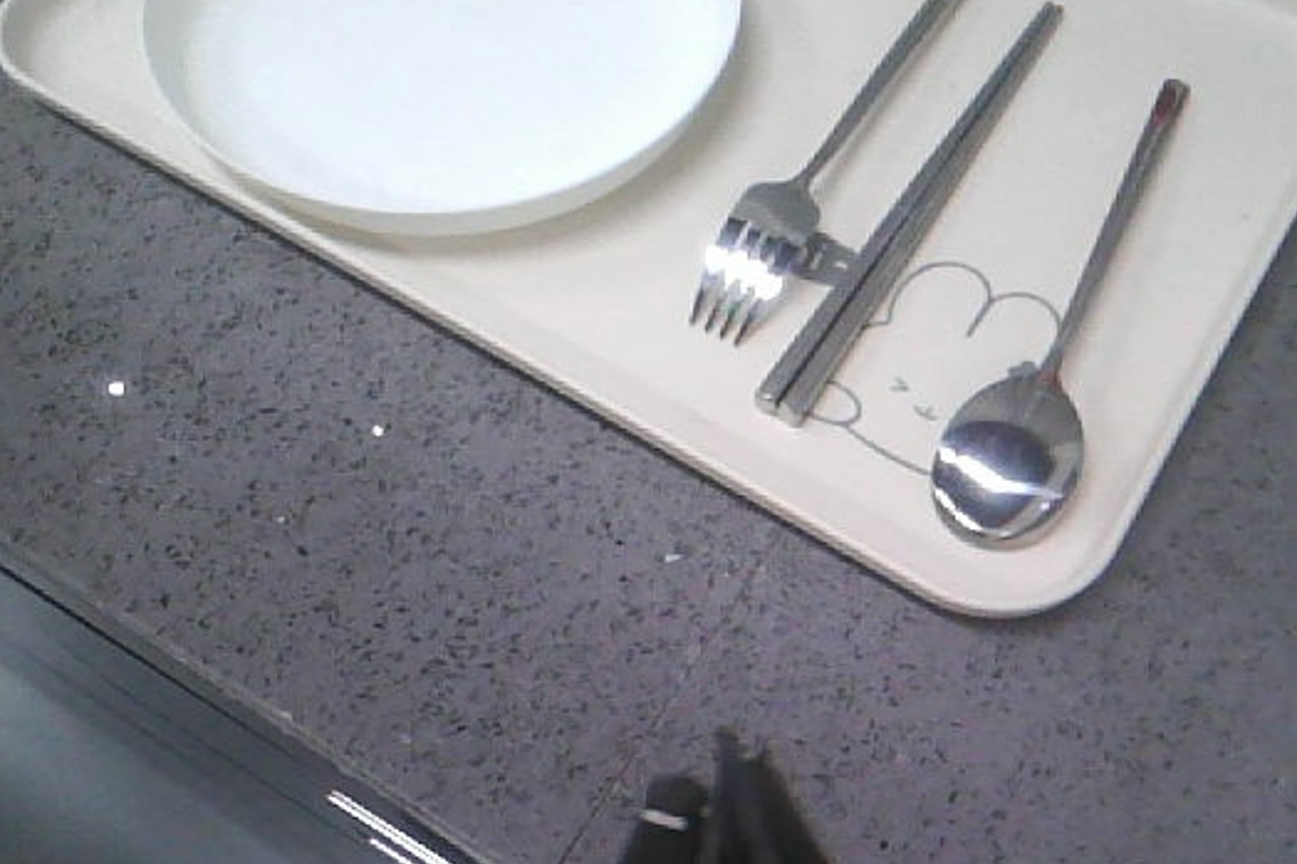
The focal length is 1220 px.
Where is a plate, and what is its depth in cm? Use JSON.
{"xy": [402, 100], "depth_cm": 38.2}
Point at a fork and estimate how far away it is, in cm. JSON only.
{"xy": [771, 238], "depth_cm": 35.7}
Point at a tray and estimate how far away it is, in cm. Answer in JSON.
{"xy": [577, 298], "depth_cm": 35.2}
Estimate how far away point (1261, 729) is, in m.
0.297
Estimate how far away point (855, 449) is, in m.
0.331
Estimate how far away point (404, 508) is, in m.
0.321
